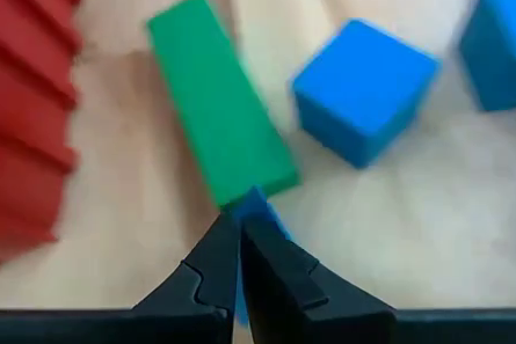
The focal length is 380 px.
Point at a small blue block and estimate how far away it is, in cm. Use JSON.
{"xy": [362, 85], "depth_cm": 10.8}
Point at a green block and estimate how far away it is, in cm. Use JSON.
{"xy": [242, 153], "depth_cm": 13.0}
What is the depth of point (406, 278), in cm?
11.5
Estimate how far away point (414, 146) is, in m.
0.127
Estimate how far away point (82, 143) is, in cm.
17.3
